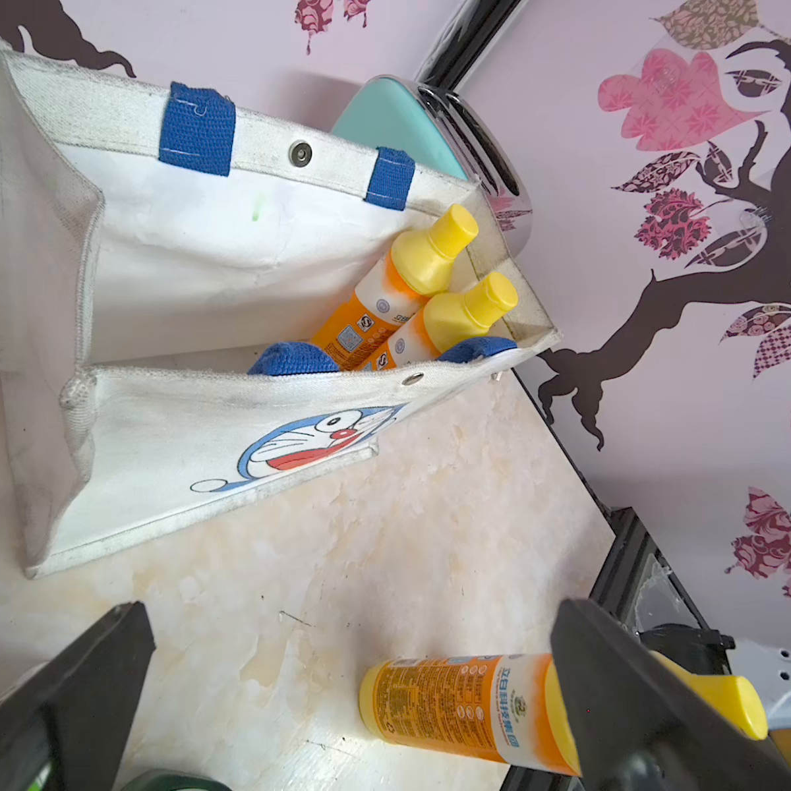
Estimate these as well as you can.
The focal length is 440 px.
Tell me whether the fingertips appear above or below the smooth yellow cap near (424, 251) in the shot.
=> below
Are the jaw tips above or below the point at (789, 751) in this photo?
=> above
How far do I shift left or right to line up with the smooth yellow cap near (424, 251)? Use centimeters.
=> 5.7 right
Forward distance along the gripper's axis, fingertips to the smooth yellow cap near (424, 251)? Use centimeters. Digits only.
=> 27.0
